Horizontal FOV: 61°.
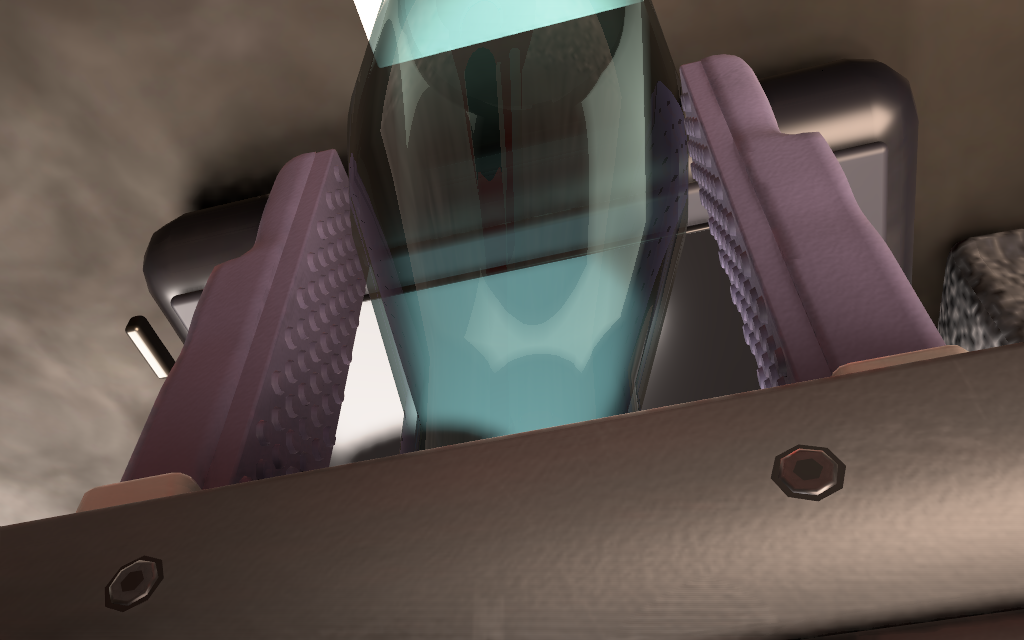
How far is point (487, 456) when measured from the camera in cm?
6.8

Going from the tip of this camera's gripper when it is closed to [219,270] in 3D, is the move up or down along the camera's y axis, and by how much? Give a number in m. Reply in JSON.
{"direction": "down", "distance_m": 0.021}

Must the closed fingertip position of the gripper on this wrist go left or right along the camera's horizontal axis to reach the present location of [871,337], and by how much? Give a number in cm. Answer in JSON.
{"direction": "right", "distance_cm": 3.4}

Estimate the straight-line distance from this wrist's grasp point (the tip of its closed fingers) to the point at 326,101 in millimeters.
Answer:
158

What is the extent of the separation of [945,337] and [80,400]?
1.154ft

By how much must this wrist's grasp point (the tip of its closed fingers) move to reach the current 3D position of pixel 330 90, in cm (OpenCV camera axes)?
(-6.0, -4.7, 13.6)

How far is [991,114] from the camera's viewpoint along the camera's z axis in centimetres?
29.3

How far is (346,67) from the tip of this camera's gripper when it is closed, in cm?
15.2

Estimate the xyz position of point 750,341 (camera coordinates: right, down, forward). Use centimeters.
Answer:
(3.0, 0.3, 10.9)

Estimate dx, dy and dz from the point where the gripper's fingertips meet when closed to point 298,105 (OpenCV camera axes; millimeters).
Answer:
(-71, -43, 139)

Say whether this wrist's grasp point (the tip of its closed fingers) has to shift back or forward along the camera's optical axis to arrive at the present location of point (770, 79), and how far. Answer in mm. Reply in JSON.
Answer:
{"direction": "forward", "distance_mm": 120}

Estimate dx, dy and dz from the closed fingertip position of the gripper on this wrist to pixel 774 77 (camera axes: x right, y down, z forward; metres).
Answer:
(0.081, -0.047, 0.121)

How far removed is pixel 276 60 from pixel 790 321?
23.2cm

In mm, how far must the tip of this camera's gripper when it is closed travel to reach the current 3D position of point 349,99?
155

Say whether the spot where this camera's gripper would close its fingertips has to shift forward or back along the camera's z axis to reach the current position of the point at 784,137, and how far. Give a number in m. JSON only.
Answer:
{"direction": "back", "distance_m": 0.036}

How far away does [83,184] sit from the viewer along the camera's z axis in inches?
12.14

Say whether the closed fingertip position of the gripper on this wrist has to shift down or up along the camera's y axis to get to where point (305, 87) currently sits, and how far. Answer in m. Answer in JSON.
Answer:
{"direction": "up", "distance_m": 0.048}

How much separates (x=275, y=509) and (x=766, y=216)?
0.214ft

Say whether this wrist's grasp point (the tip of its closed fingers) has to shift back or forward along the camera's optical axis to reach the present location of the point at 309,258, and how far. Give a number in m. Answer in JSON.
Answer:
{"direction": "back", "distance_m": 0.024}

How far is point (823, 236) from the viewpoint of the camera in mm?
97
